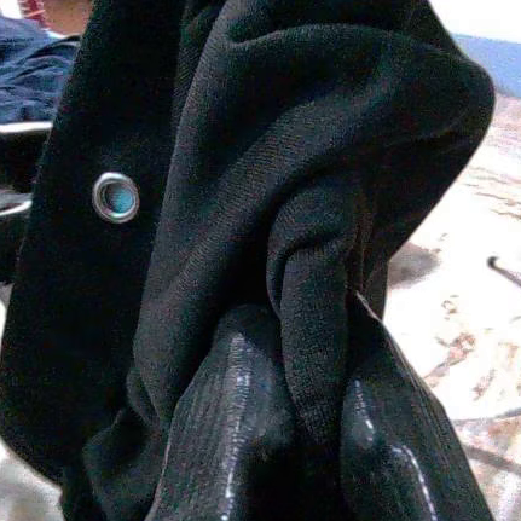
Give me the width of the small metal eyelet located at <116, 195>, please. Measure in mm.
Approximately 11mm.

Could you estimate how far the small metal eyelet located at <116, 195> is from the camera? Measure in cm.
Approximately 11.7cm.

